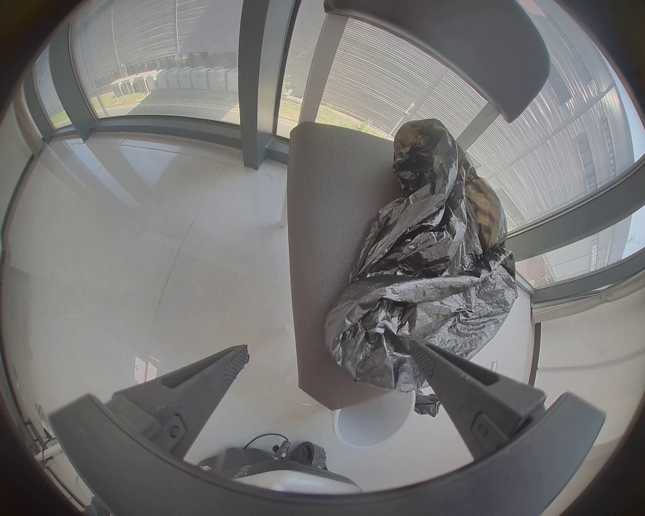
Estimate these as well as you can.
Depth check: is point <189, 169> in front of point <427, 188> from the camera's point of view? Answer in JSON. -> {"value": false}
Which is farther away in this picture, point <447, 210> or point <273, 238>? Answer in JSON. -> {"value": "point <273, 238>"}
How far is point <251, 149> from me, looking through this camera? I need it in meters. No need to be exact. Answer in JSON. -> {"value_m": 0.55}
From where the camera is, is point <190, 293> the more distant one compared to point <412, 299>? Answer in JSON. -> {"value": true}
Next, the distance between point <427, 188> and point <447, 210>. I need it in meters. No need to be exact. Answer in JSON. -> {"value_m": 0.04}
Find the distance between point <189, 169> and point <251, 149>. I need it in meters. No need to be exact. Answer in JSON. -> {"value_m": 0.30}
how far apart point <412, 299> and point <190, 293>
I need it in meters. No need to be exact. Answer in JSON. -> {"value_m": 0.62}
